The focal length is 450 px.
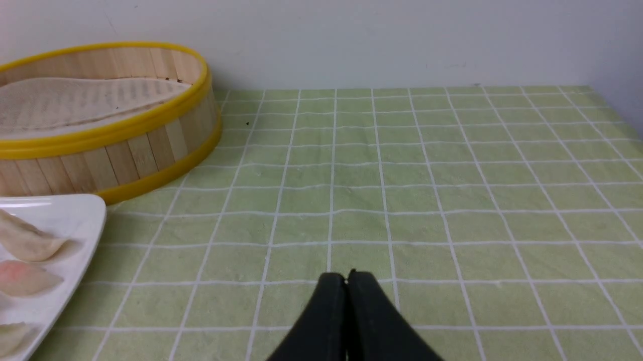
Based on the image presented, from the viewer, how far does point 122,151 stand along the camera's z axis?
0.397 metres

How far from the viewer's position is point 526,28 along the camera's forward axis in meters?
0.555

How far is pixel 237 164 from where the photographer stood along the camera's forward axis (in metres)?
0.463

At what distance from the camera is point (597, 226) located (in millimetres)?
369

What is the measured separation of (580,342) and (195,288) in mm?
255

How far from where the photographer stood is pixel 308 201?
40.8 cm

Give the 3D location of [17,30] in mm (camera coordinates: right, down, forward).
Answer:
(-407, -206, 592)

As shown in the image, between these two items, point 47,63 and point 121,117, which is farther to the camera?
point 47,63

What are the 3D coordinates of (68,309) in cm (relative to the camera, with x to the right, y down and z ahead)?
(-18.1, 8.3, 31.5)

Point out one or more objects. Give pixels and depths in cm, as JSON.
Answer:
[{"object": "basket", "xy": [126, 150], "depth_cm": 39.9}, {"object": "plate", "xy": [75, 220], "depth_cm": 37.3}]

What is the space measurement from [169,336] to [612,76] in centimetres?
59.4

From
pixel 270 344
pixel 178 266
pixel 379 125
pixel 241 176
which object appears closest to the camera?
pixel 270 344

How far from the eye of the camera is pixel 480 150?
47.2cm

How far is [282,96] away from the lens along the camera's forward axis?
600mm

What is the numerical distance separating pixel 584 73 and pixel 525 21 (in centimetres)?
11.0

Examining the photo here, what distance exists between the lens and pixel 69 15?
1.895 feet

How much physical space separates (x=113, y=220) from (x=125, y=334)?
12.9cm

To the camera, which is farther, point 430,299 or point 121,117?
point 121,117
